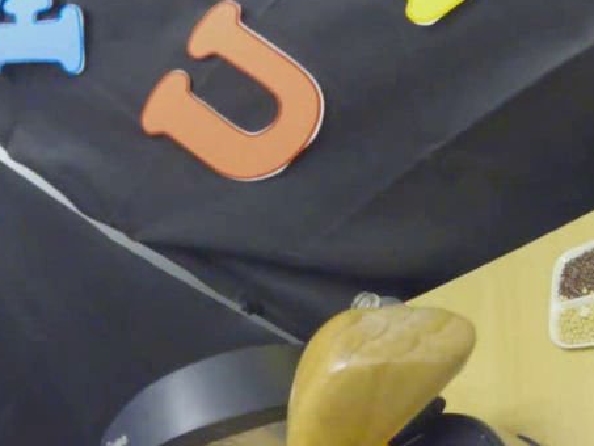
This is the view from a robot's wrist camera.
Pixel <345, 202> is how far from pixel <428, 274>? (in cm) 23.3
Estimate how far from the lens pixel <428, 274> is. (in cm) 79.2
How far off is pixel <161, 226> from whoever took this picture? (in cm) 86.9
What's the camera depth reading for pixel <345, 202>? (in cm) 74.8
From the camera, how far is pixel <519, 142>? (in cm) 60.4
Depth difference? pixel <78, 85> vs. pixel <362, 68>. (in cm) 11.5
How much distance separates the camera from pixel <415, 390>? (in cm) 7.7
I'm wondering how far pixel <161, 226> is from pixel <78, 85>. (in cm) 38.8
